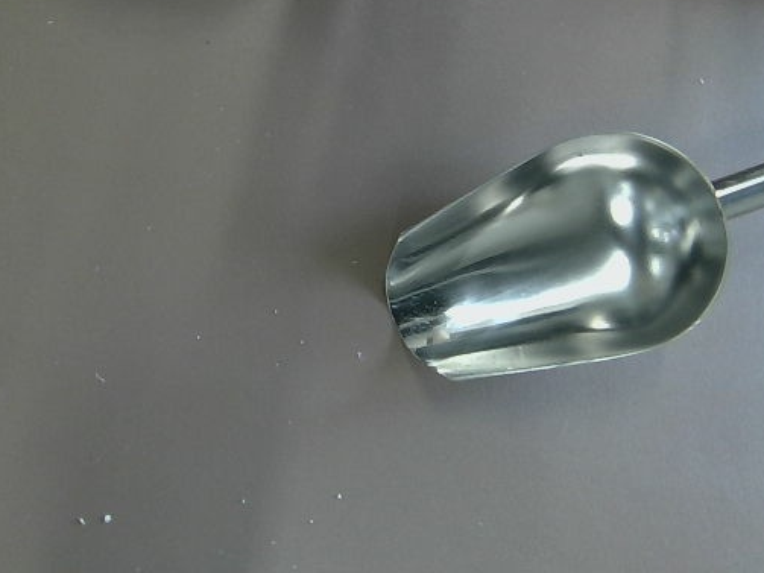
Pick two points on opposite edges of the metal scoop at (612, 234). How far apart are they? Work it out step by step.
Actual size ≈ 9.8 cm
Edges: (598, 135), (630, 353)
Apparent size = √((630 − 598)² + (353 − 135)²) = 220 px
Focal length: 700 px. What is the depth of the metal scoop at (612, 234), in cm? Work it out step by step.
Distance = focal length × actual size / apparent size = 700 × 9.8 / 220 = 31.2 cm
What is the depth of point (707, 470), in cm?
33.0
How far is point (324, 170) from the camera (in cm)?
34.4
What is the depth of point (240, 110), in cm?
34.7
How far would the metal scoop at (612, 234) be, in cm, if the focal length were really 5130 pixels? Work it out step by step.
Distance = focal length × actual size / apparent size = 5130 × 9.8 / 220 = 228.5 cm
